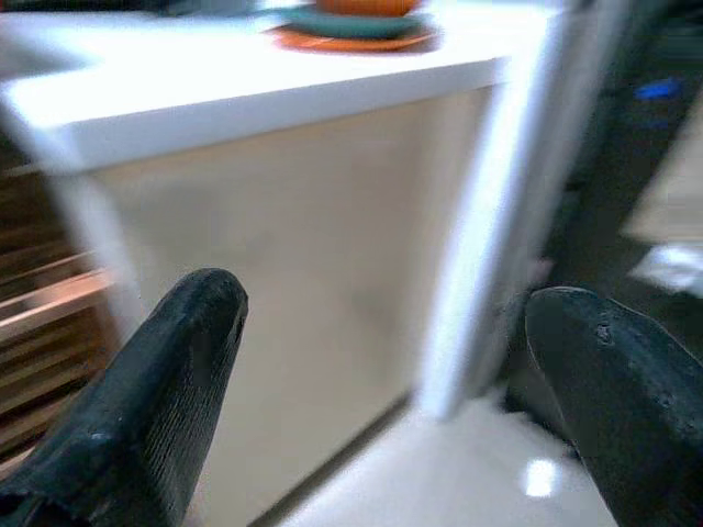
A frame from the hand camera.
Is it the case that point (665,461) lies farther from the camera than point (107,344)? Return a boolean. False
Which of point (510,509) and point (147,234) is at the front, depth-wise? point (147,234)
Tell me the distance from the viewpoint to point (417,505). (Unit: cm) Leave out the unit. 87.8
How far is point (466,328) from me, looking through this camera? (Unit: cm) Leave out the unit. 82.8
